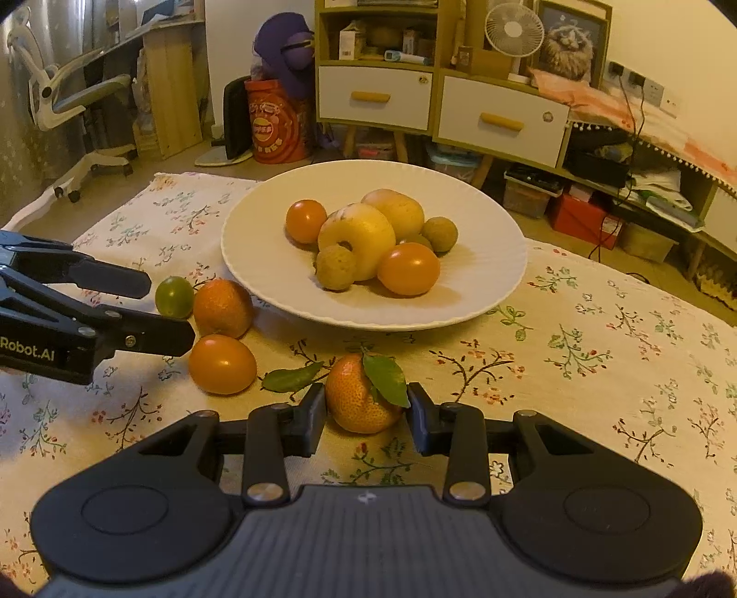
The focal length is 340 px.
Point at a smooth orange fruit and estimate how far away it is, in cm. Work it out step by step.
Position in the image: (351, 405)
Edges: (333, 366), (380, 430)
Size in the image = sqrt((380 - 333)**2 + (430 - 366)**2) = 79 px
True size ~ 3.2 cm
Depth = focal length * true size / size in the image = 340 * 3.2 / 79 = 13.8 cm
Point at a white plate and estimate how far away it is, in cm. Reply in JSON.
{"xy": [487, 262], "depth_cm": 22.0}
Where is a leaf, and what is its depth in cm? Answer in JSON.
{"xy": [382, 370], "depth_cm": 12.8}
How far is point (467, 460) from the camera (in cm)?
6.8
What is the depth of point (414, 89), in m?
0.83
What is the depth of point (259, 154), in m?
1.21
